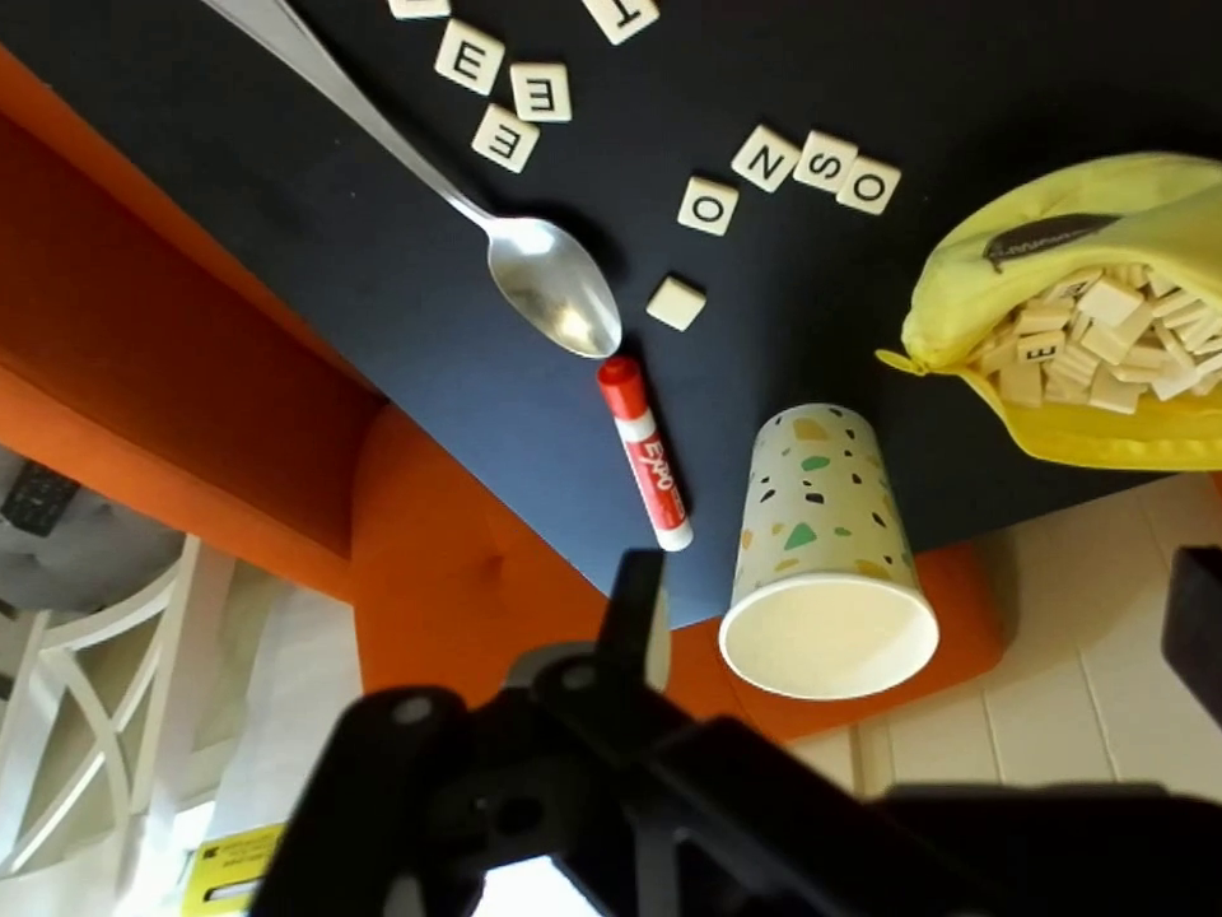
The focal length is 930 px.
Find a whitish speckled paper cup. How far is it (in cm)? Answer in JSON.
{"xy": [819, 510], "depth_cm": 37.3}
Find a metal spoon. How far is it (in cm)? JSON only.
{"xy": [550, 280], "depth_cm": 36.8}
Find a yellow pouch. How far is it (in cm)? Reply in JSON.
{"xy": [1150, 204], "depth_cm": 32.2}
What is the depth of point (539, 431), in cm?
44.6
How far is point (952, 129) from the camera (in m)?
0.334
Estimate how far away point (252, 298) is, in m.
0.923
